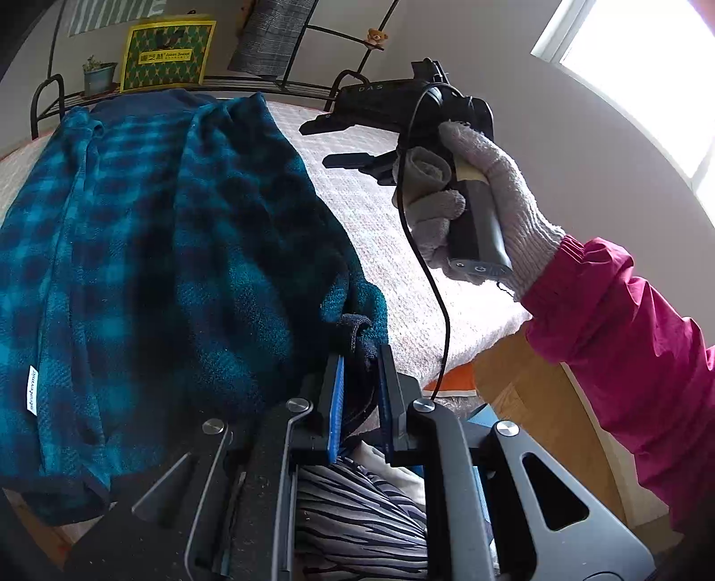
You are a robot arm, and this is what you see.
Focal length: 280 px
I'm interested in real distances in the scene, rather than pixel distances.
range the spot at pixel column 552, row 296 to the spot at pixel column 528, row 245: 4.1cm
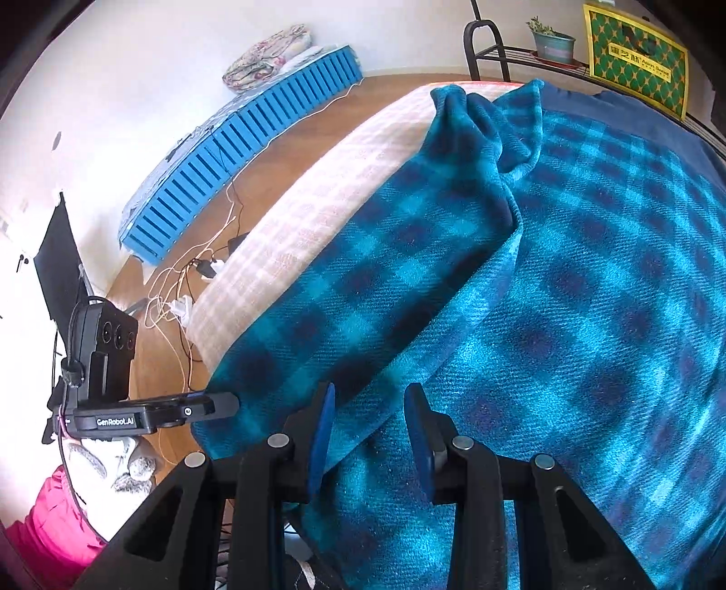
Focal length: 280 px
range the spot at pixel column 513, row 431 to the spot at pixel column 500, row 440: 0.9cm
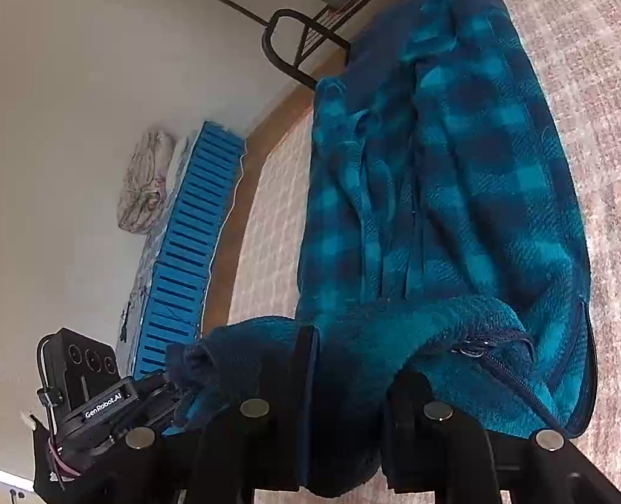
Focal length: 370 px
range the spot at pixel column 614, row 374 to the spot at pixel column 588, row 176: 11.3cm
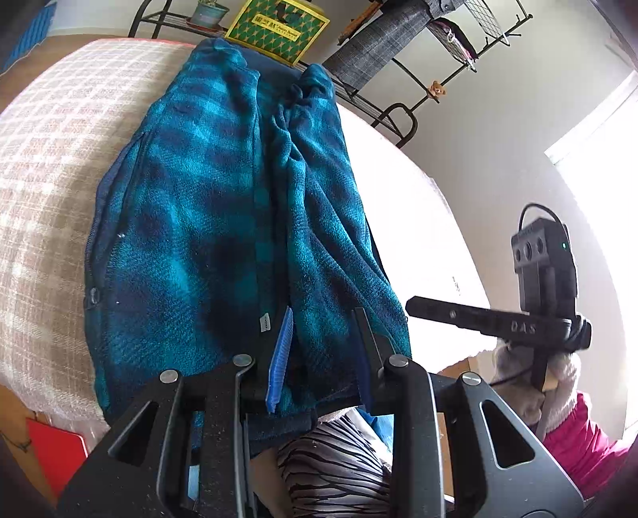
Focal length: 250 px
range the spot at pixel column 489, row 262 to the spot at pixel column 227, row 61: 132.7cm
